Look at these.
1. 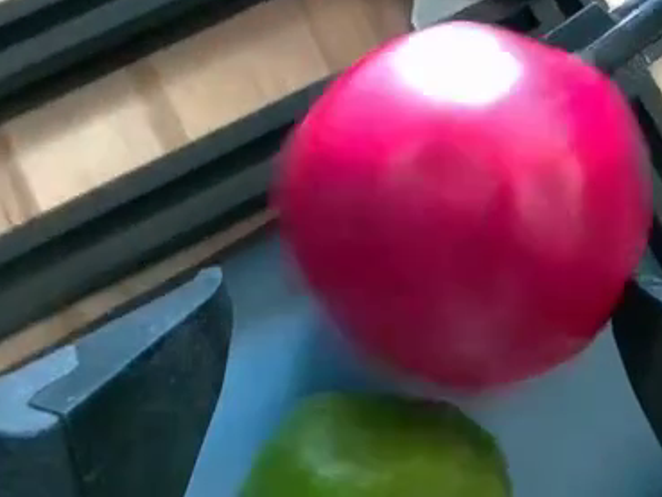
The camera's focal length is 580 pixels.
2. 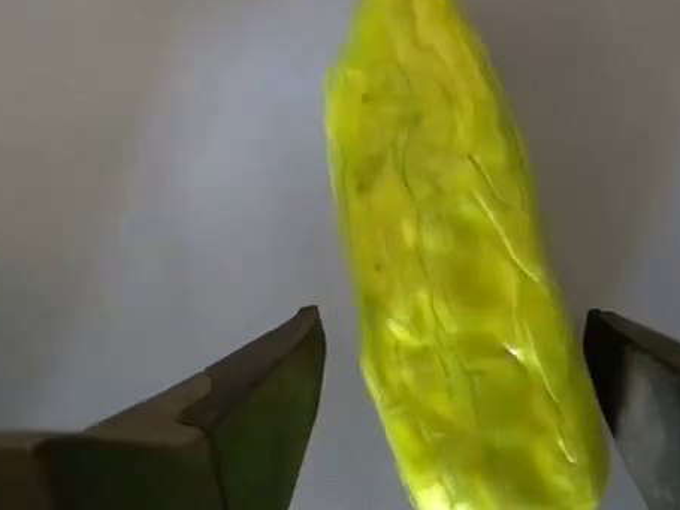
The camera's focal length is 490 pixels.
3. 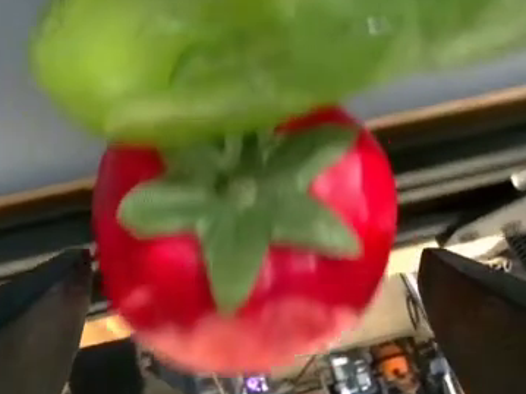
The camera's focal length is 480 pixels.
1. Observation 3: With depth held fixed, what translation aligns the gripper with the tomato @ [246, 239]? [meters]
left: 0.006, then up: 0.011
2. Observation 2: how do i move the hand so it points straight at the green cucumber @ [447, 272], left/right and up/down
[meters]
left: 0.004, then up: 0.019
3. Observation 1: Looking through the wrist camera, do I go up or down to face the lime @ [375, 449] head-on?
down
